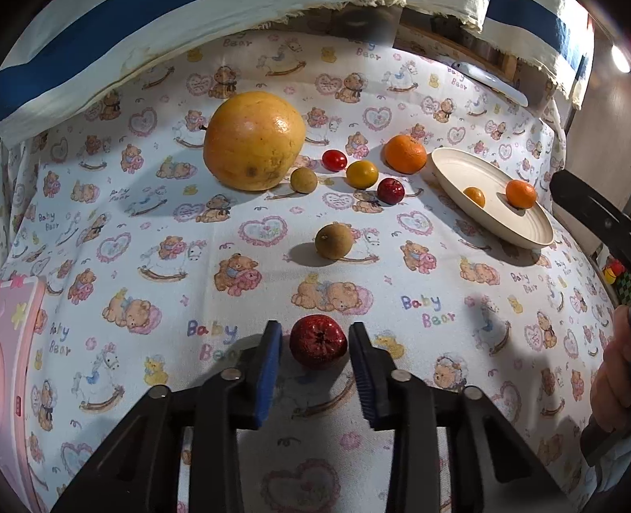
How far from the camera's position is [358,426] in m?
0.097

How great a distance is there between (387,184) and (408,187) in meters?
0.051

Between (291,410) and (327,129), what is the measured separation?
0.872 feet

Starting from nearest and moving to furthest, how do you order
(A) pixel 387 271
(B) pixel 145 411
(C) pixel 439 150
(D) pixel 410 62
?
(B) pixel 145 411
(A) pixel 387 271
(D) pixel 410 62
(C) pixel 439 150

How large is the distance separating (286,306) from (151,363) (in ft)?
0.285

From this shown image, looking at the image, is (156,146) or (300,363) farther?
(156,146)

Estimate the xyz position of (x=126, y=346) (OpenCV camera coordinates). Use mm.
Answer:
(-111, 52, 107)

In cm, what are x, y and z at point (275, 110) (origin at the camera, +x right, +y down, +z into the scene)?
(-2.9, -10.6, 15.5)

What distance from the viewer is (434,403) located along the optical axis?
6.4 centimetres

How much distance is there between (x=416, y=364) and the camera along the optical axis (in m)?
0.122

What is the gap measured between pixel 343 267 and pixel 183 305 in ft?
0.346

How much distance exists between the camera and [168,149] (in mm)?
216

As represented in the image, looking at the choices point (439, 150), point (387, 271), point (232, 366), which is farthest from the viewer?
point (439, 150)

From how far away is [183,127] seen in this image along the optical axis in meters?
0.208

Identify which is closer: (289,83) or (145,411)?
(145,411)

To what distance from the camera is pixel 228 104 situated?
0.483ft

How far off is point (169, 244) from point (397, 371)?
17.0 cm

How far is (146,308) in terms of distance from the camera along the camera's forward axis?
0.126m

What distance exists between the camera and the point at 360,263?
0.168 meters

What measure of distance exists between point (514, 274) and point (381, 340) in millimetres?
164

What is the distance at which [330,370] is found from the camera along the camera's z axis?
11.7 cm

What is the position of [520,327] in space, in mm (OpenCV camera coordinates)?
(166, 55, 141)

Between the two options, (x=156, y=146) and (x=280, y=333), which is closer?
(x=280, y=333)
